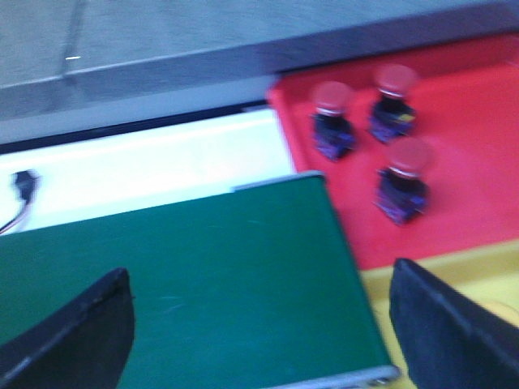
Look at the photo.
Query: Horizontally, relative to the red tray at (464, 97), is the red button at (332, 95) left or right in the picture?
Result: left
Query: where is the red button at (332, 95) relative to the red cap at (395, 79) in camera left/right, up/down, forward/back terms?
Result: left by 2.4 inches, then down by 0.6 inches, then back by 0.2 inches
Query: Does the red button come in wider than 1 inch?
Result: yes
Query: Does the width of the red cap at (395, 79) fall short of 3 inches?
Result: yes
